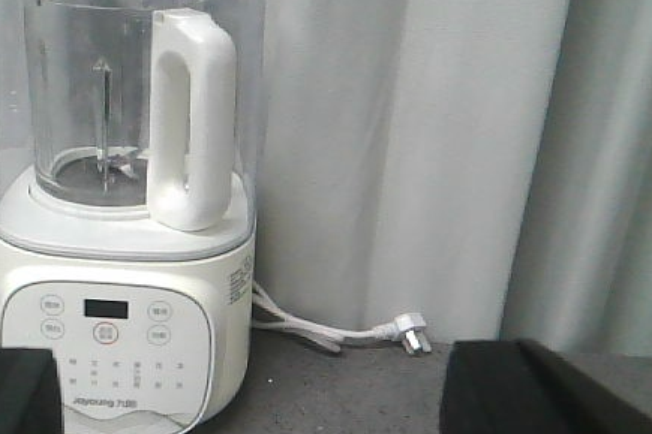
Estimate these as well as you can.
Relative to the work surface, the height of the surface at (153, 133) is 235 millimeters.
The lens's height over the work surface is 405 millimeters.
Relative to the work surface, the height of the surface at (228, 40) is 307 millimeters.
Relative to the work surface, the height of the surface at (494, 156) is 192 millimeters.
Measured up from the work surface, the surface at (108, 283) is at 150 millimeters.
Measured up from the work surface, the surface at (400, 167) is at 170 millimeters.
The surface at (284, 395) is 0 millimeters above the work surface.
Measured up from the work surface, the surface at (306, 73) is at 254 millimeters.
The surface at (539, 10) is 319 millimeters above the work surface.
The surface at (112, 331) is 113 millimeters above the work surface.
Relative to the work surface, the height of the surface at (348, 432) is 0 millimeters.
